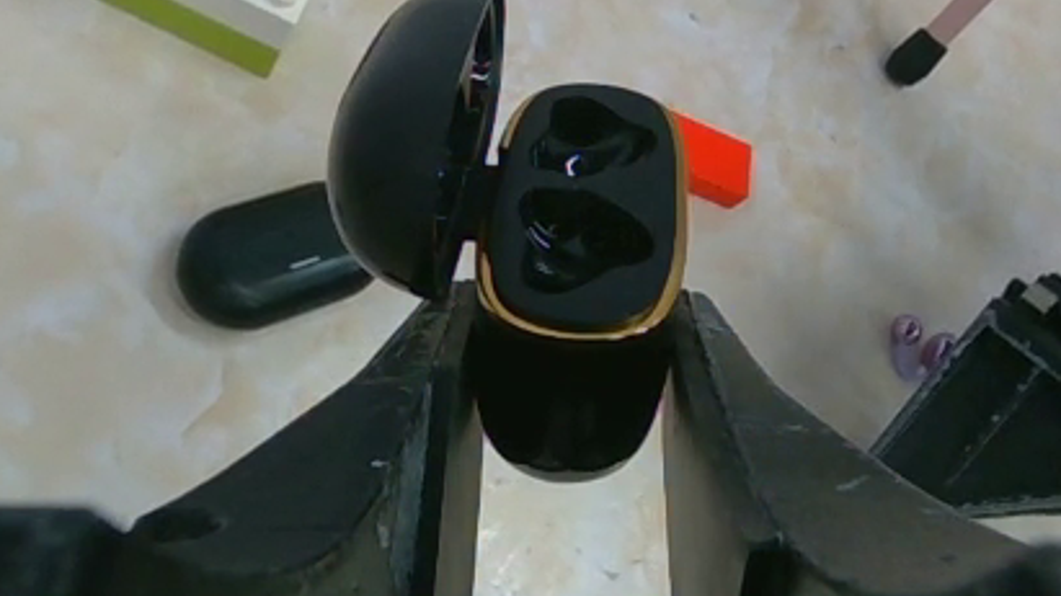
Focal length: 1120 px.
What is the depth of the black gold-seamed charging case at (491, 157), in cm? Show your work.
True size ≈ 5.0 cm
Edge pixels: (390, 20), (661, 388)
Size in pixels = √((661 − 390)² + (388 − 20)²) = 457 px
Depth = focal length × true size ÷ size in pixels = 1120 × 5.0 ÷ 457 = 12.3 cm
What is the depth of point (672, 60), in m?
0.481
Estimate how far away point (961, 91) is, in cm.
56.4
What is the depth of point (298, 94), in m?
0.392
